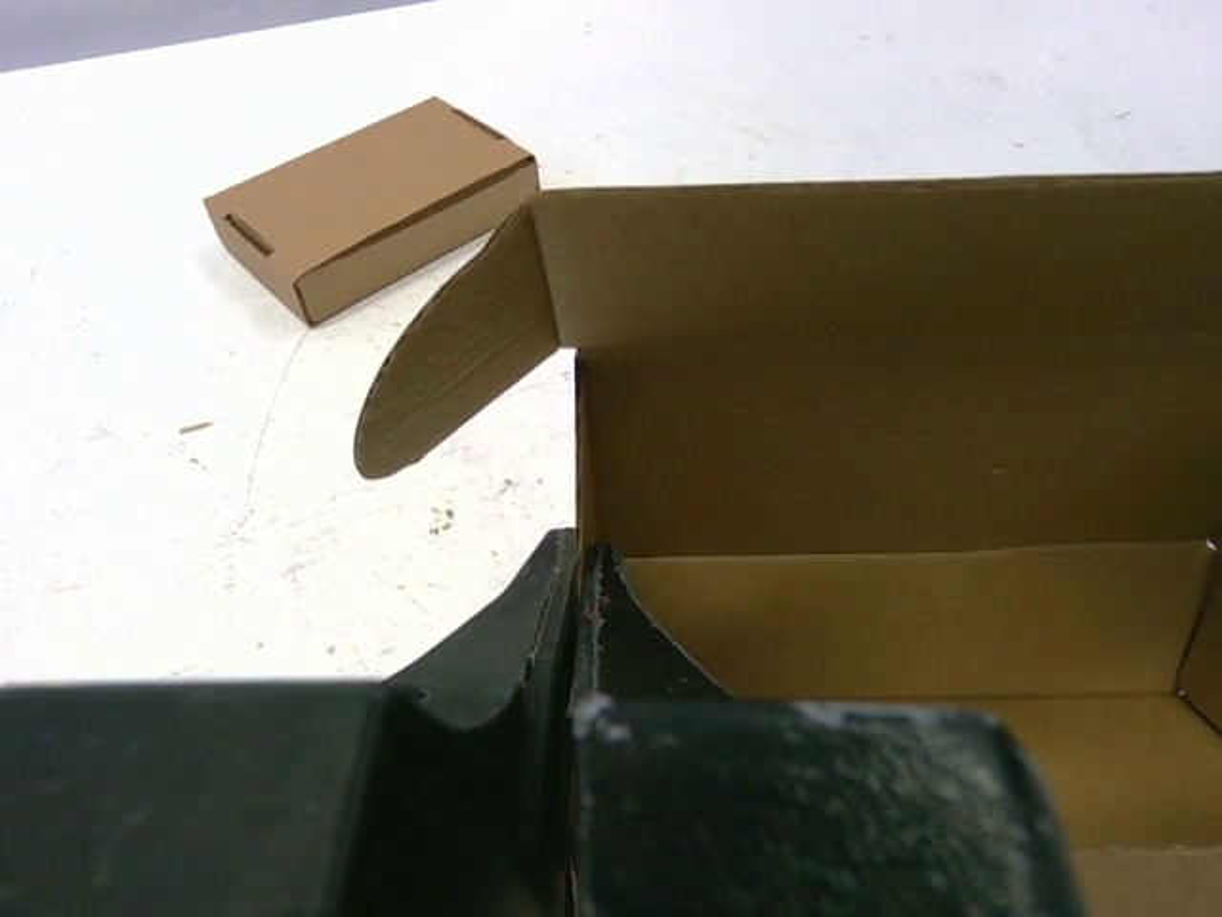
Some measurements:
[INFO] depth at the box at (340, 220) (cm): 32
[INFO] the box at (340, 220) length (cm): 13
